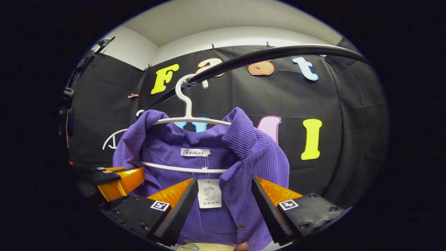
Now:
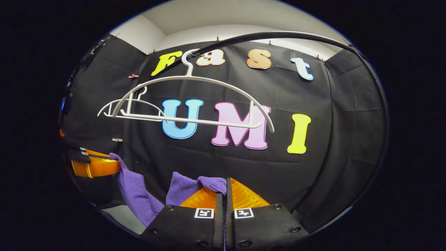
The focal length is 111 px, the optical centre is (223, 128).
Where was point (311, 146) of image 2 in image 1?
[324, 149]
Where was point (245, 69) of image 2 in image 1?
[248, 78]
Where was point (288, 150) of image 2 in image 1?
[302, 157]
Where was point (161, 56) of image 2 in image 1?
[157, 71]
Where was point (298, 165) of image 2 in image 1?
[312, 169]
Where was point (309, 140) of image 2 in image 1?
[322, 144]
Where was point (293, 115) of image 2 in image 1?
[304, 122]
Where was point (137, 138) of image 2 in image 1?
hidden
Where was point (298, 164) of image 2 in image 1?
[312, 168]
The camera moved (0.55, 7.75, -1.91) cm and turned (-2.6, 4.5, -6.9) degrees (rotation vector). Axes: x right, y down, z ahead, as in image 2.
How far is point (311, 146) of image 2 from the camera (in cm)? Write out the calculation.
Same point in image 1: (324, 149)
Lens distortion: too large to triangulate
Estimated depth ≈ 58.8 cm
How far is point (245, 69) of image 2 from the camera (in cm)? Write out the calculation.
Same point in image 1: (248, 78)
Lens distortion: too large to triangulate
Estimated depth ≈ 68.2 cm
